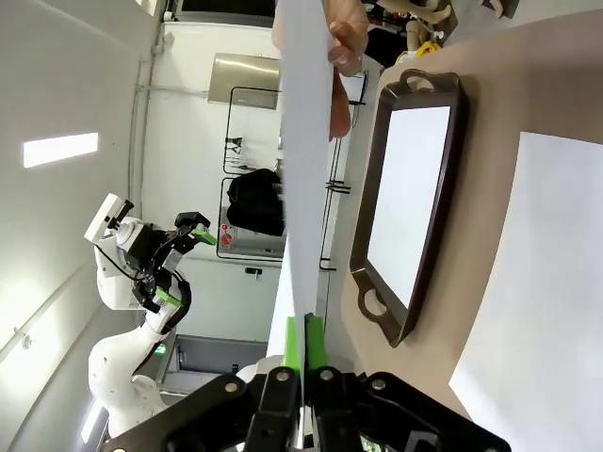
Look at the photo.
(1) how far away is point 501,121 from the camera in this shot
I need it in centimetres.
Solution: 30.2
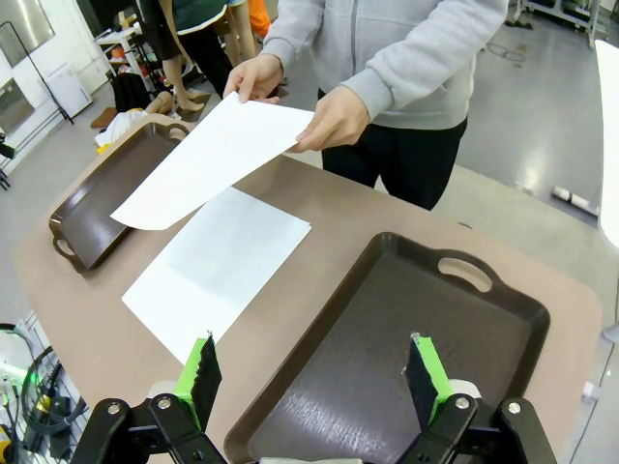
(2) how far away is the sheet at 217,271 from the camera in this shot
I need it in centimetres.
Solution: 55.6
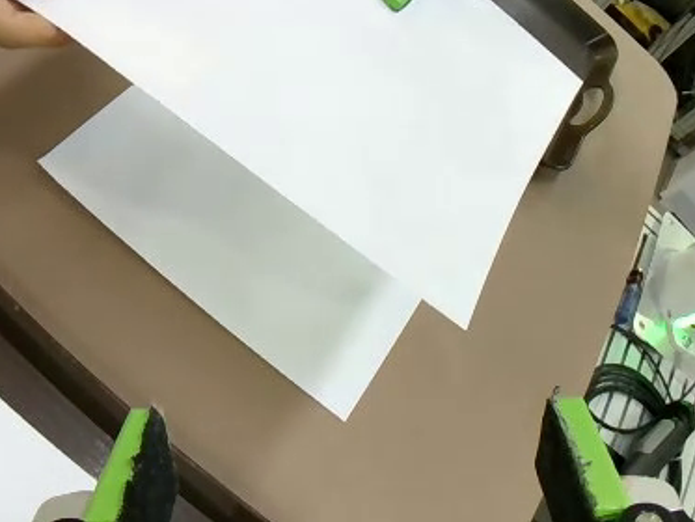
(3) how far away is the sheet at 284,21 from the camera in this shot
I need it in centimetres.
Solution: 36.6
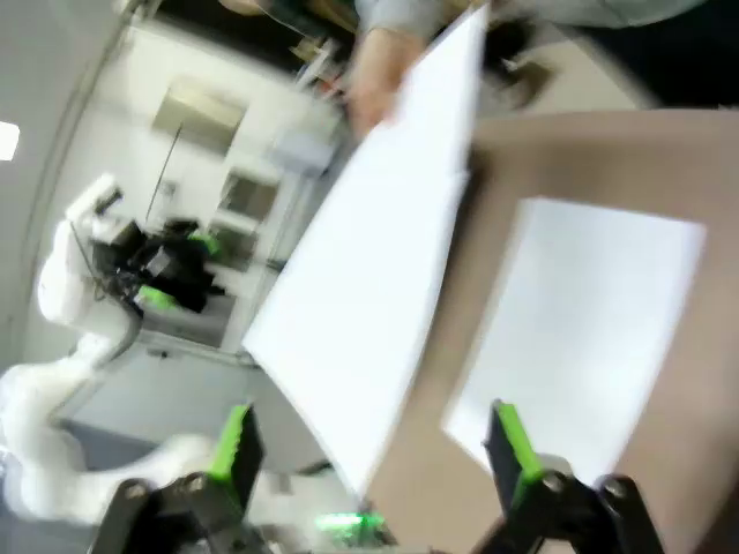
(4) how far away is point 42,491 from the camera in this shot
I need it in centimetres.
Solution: 51.1
